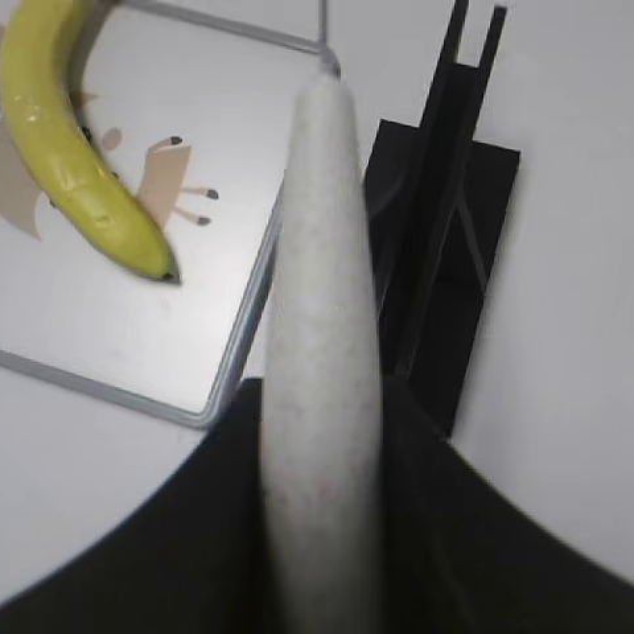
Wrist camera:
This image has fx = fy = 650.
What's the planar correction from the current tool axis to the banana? It needs 14.5 centimeters left and 5.6 centimeters up.
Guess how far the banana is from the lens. It's roughly 35.2 centimeters from the lens.
